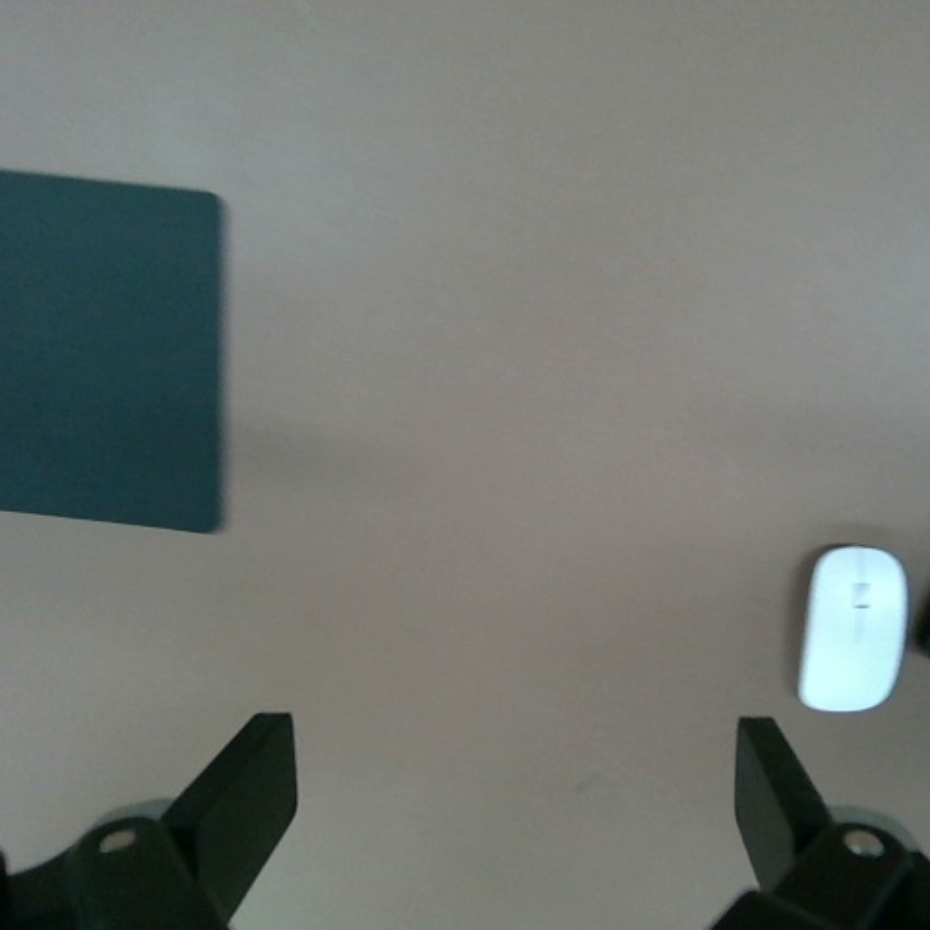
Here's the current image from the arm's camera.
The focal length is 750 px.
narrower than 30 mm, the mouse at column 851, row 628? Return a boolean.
false

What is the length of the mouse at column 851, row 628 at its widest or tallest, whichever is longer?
107 mm

